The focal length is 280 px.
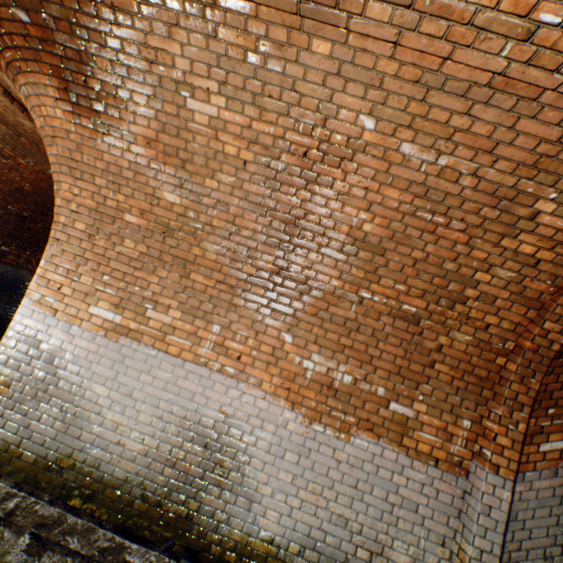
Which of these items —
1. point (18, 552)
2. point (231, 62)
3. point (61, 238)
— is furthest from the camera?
point (61, 238)

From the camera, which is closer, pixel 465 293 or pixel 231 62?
pixel 231 62

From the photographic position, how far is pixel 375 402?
2969 mm

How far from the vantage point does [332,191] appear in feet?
8.64

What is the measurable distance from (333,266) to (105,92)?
9.08 ft

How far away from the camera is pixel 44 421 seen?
9.62ft

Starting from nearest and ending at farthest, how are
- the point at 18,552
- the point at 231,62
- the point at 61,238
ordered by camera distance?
1. the point at 231,62
2. the point at 18,552
3. the point at 61,238

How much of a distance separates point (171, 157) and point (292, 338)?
226 centimetres

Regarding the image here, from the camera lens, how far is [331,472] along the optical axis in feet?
9.35

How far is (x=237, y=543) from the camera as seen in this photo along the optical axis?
2.72 meters

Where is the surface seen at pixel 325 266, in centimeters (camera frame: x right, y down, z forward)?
(47, -15, 296)

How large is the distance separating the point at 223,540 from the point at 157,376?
1.69 m

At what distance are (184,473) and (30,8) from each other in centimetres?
439

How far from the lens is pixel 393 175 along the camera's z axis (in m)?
2.41

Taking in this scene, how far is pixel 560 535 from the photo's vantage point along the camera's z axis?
2.76 meters

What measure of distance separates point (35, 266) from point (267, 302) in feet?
28.2

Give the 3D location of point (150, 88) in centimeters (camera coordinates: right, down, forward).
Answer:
(-117, -173, 252)

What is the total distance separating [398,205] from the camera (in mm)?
2553

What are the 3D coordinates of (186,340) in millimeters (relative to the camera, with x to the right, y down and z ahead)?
(-1049, 653, 3094)

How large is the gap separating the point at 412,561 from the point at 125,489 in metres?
2.88

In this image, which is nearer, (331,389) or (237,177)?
(237,177)

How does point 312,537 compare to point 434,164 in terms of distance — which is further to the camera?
point 312,537

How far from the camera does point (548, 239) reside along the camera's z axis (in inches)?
94.0
